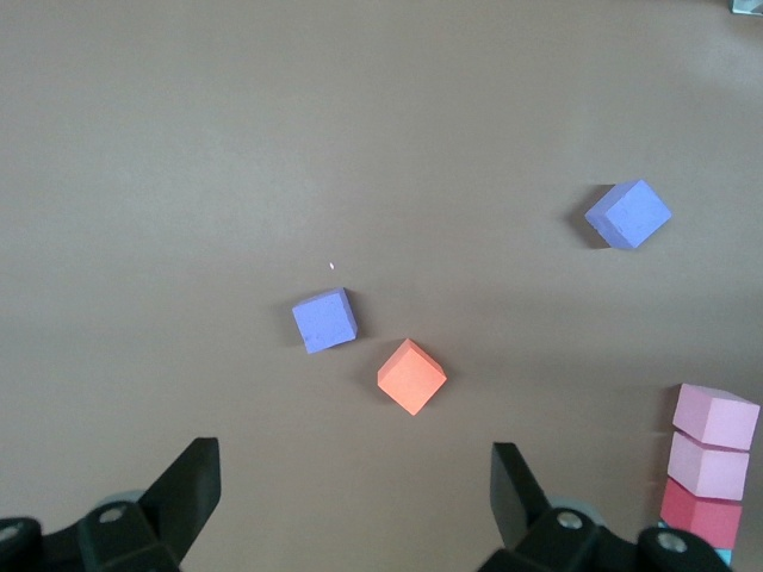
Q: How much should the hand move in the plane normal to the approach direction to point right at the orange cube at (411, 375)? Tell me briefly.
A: Move the gripper 1.7 inches right and 3.0 inches down.
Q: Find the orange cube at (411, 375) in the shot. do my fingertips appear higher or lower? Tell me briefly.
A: The fingertips are lower in the shot.
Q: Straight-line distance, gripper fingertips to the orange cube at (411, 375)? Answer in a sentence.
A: The distance from the fingertips to the orange cube at (411, 375) is 16.1 inches.
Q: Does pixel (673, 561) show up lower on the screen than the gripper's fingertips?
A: Yes.
